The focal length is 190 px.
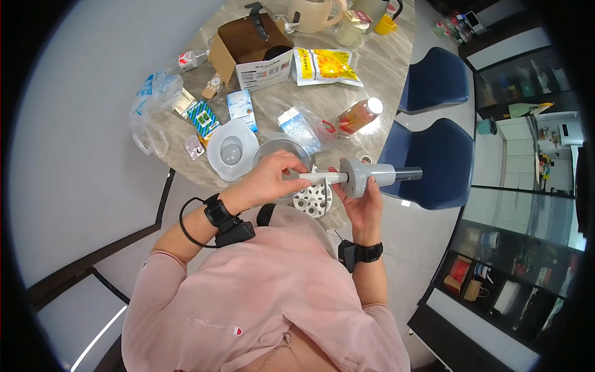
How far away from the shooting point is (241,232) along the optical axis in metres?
0.297

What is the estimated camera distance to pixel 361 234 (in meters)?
0.361

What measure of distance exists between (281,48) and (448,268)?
2367mm

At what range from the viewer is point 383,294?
1.162 feet

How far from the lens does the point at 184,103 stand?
49.0cm

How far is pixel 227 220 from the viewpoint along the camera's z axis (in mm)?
294

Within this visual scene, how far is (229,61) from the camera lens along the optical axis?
1.219ft

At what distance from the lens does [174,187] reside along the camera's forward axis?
1.177 meters

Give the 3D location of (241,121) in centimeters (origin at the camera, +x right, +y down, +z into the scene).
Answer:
(-17.1, -20.3, 51.0)

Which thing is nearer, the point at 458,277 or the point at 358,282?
the point at 358,282

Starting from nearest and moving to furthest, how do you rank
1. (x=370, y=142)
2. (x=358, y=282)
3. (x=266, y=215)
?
(x=358, y=282) < (x=266, y=215) < (x=370, y=142)

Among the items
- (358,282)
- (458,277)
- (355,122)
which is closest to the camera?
(358,282)

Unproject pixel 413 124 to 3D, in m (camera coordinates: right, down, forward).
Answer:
(1.052, -0.611, 1.460)

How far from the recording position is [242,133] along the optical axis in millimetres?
510

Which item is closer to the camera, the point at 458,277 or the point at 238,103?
the point at 238,103

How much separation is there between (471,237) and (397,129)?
5.319 ft

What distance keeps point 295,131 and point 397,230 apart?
4.725ft

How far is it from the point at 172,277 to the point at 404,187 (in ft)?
3.515

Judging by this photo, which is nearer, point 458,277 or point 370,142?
point 370,142

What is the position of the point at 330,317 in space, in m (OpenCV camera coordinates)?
(0.039, 0.161, 0.203)

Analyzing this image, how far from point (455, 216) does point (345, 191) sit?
6.788 ft

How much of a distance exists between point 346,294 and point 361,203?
18.1 cm

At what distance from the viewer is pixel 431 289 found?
1.569m
